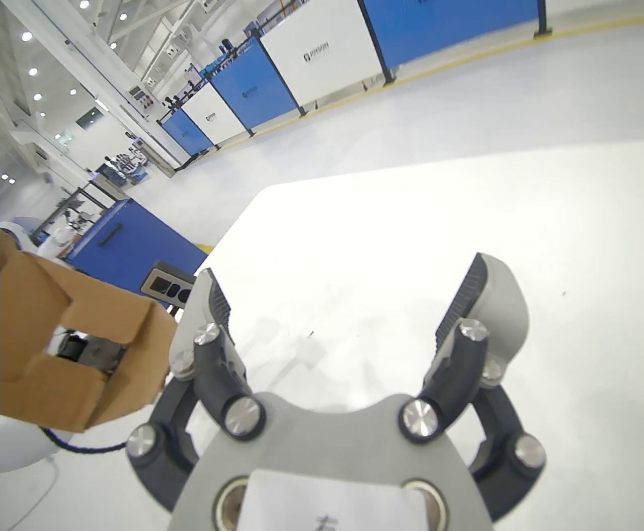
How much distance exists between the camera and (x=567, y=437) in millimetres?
179

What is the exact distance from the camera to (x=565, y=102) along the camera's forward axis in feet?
4.374

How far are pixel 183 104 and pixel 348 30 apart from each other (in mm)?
3717

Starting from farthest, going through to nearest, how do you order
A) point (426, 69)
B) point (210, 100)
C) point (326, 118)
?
point (210, 100) → point (326, 118) → point (426, 69)

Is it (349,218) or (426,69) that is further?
(426,69)

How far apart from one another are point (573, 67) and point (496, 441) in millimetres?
2467

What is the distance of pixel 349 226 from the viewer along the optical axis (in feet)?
1.563

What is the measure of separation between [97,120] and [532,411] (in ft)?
24.454

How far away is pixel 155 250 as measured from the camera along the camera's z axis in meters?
1.294

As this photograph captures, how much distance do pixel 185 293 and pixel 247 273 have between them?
10.48 inches

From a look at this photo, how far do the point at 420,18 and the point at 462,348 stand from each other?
3189 mm

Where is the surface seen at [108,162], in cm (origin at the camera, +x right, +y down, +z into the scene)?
(-470.4, -187.4, 484.5)

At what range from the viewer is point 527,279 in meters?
0.271

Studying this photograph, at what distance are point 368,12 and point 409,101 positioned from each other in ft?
3.270

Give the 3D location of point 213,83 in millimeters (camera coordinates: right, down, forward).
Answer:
(-1963, -2855, 3990)

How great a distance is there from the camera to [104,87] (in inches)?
158.47

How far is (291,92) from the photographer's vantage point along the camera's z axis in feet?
11.685

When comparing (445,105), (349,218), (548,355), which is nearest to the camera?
(548,355)

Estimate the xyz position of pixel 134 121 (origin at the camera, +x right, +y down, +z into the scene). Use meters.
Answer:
(-3.814, -2.523, 4.486)

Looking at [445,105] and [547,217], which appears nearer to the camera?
[547,217]

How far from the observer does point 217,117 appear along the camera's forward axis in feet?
15.083

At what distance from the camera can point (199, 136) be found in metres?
5.065

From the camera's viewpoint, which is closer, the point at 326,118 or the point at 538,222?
the point at 538,222
